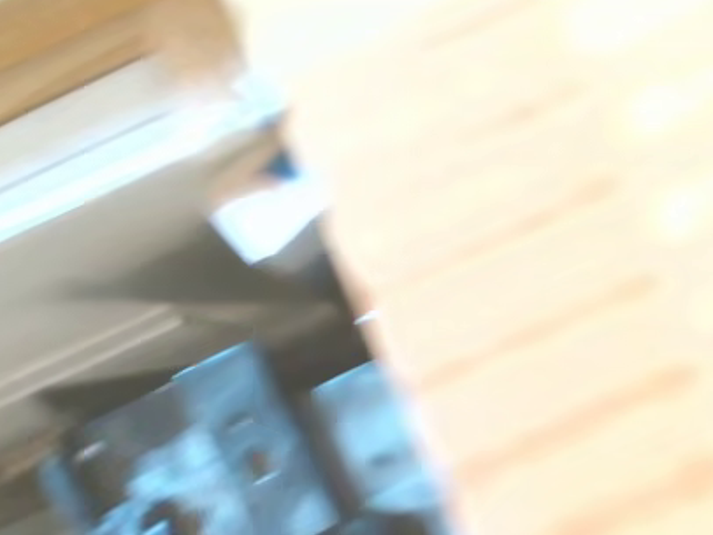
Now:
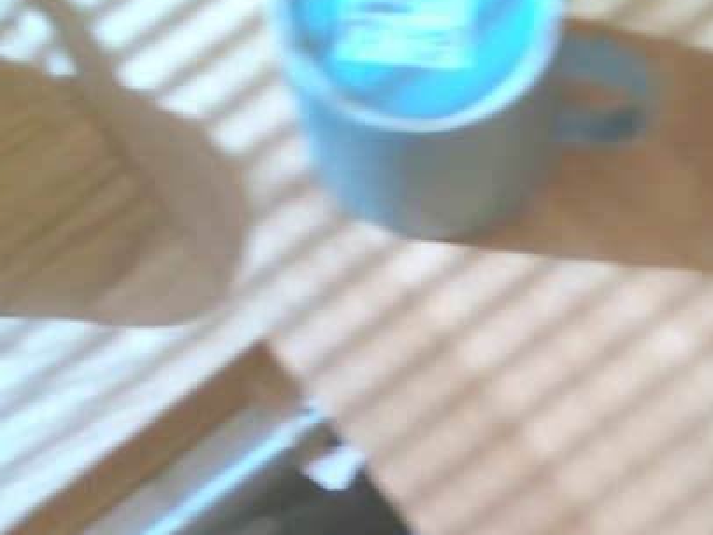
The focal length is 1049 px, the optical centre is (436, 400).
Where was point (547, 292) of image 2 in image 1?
out of view
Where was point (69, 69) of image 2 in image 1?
out of view
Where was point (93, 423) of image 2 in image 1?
out of view
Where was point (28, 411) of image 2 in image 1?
out of view
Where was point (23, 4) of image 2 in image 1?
out of view
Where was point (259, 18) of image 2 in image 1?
out of view
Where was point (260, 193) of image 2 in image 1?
out of view
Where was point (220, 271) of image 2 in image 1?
out of view
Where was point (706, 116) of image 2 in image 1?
out of view
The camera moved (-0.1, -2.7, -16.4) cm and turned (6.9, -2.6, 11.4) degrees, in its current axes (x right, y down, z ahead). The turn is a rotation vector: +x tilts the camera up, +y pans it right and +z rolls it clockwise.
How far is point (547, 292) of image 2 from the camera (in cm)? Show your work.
Match in image 1: out of view, so can't triangulate
Depth by eye ~ 35.9 cm
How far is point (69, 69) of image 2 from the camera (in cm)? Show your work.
Match in image 1: out of view, so can't triangulate
Depth by eye ~ 36.6 cm
